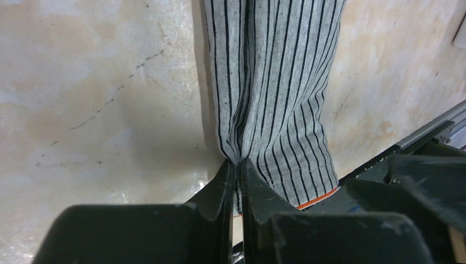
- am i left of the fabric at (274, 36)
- Yes.
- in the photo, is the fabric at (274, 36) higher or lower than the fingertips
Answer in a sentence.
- The fabric at (274, 36) is higher in the photo.
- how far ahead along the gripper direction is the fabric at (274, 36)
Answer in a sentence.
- In the pointing direction, the distance still to close between the jaws and the fabric at (274, 36) is 33 mm.
